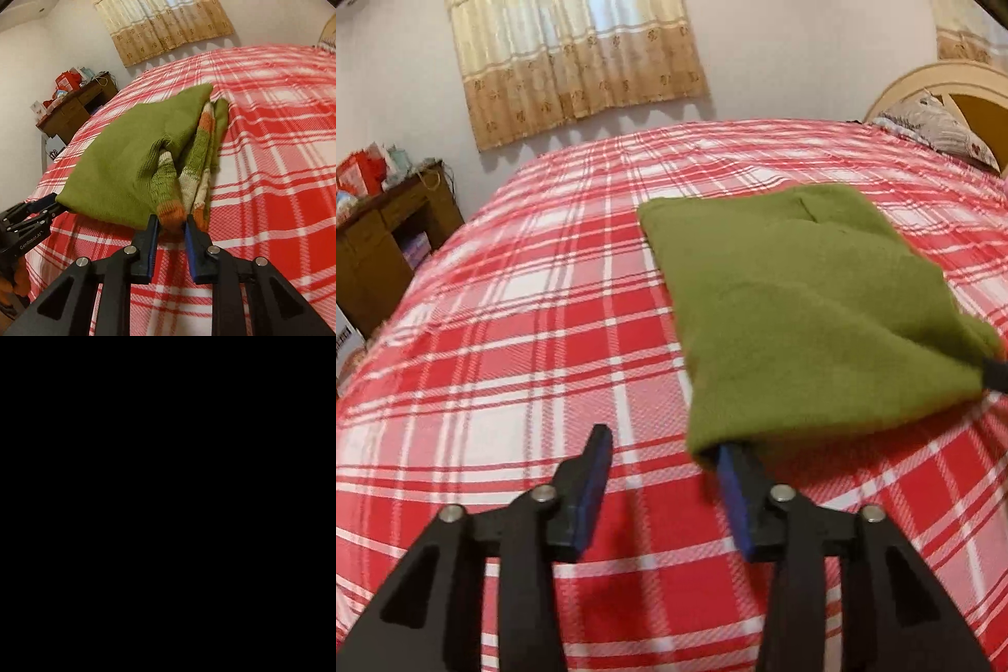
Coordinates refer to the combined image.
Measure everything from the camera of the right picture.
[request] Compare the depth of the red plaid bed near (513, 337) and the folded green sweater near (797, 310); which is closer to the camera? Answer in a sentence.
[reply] In the comparison between the red plaid bed near (513, 337) and the folded green sweater near (797, 310), the closer to the camera is the folded green sweater.
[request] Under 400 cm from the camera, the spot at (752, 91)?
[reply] yes
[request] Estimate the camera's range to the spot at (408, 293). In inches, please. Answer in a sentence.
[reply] Along the camera's viewing axis, the spot at (408, 293) is 14.7 in out.
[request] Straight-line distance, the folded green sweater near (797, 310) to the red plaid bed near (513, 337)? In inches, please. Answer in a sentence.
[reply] The segment joining the folded green sweater near (797, 310) and the red plaid bed near (513, 337) has a length of 8.1 in.
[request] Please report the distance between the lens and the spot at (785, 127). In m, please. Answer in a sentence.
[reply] The camera sees the spot at (785, 127) at a depth of 0.898 m.
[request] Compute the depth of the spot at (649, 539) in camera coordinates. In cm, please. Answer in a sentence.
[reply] The spot at (649, 539) lies at roughly 12.0 cm from the camera.
